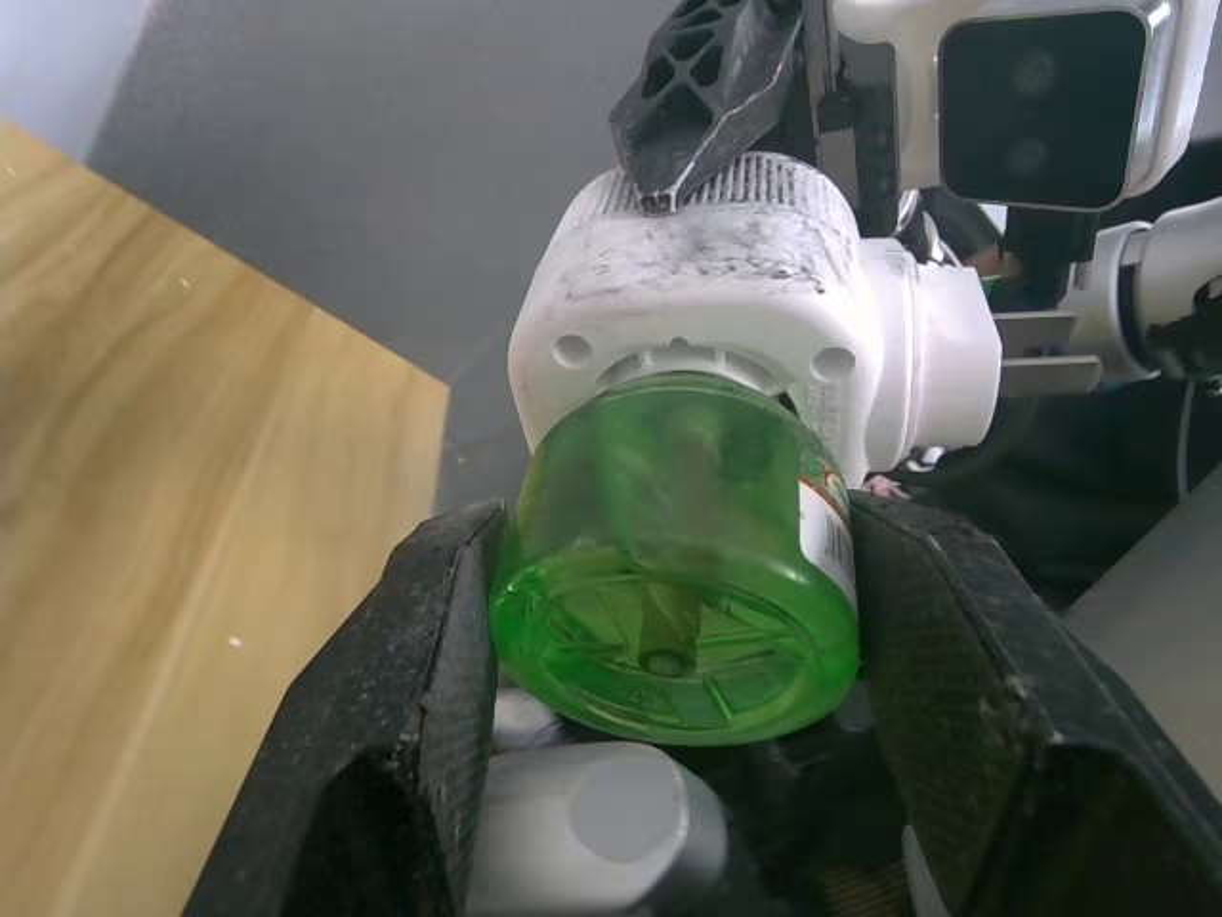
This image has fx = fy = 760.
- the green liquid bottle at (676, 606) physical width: 0.039 m
